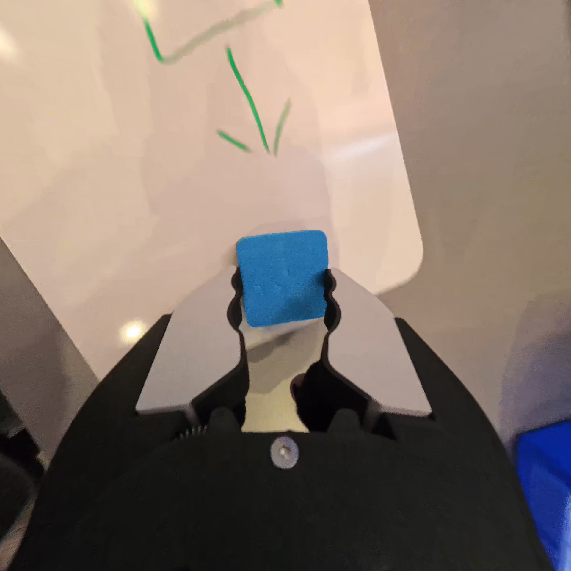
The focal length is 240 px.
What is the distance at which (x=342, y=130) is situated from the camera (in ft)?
0.46

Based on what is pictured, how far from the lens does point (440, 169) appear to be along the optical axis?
155mm

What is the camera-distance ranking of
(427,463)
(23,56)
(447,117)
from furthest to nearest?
(447,117) → (23,56) → (427,463)

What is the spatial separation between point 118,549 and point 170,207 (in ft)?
0.45

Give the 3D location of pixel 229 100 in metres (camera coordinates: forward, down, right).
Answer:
(0.129, -0.100, -0.030)

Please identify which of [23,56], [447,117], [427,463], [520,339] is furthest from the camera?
[520,339]

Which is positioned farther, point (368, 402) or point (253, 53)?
point (253, 53)

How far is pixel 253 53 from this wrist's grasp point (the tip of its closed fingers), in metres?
0.12

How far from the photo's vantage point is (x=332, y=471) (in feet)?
0.15

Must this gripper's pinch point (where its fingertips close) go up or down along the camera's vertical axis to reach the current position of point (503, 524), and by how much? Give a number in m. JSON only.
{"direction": "down", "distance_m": 0.052}

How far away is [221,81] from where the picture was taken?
0.13 meters

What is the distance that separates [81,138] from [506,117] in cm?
25.1

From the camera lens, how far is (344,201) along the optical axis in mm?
150

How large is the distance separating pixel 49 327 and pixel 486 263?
29.0 cm

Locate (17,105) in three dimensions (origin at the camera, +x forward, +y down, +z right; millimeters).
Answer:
(117, -88, -131)

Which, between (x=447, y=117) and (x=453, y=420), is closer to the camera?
(x=453, y=420)

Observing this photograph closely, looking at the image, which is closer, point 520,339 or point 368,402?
point 368,402

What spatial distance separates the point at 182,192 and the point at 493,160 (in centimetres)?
20.0

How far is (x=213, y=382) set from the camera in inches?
2.63

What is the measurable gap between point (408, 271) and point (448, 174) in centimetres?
6.7

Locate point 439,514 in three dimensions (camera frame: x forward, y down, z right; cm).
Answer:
(4.2, 4.0, 2.7)

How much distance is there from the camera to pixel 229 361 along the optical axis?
7.3 cm

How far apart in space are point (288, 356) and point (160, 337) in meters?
0.10

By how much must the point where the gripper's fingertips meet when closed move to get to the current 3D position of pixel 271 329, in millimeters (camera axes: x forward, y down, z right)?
(17, 37, -9)

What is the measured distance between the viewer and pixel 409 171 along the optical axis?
152 mm

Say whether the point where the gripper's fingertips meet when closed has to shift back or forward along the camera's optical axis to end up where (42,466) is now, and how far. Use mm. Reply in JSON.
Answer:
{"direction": "forward", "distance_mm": 19}

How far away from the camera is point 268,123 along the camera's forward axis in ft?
0.44
